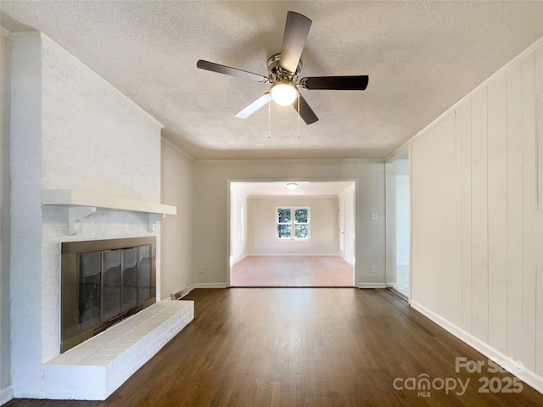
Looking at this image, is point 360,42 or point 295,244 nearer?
point 360,42

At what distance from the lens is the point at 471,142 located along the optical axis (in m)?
2.81

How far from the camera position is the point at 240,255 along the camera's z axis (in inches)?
380

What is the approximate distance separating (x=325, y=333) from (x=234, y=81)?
8.88 ft

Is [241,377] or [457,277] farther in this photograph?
[457,277]

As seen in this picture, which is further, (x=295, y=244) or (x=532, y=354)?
(x=295, y=244)

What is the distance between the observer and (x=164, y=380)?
2.22 m

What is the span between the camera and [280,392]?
81.4 inches

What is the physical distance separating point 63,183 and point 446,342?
3.70m

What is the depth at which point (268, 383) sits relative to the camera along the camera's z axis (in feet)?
7.14

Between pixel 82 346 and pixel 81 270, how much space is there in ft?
1.87

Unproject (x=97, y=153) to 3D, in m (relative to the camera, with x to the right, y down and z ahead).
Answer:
(-1.47, -0.43, 2.44)

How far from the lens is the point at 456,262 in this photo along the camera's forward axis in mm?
3057

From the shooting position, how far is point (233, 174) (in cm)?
557

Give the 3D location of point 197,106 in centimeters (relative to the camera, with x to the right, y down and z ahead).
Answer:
(-77, -101, 302)

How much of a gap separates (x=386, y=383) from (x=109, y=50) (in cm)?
317

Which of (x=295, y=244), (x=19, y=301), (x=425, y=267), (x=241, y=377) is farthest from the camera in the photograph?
(x=295, y=244)

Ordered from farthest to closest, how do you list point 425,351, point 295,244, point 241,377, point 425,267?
point 295,244
point 425,267
point 425,351
point 241,377

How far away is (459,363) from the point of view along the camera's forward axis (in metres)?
2.47

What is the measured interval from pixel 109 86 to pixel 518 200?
3.49 meters

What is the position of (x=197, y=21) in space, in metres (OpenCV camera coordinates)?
(-0.45, -1.10, 1.75)

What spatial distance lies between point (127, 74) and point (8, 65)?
29.4 inches

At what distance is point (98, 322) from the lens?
2441mm
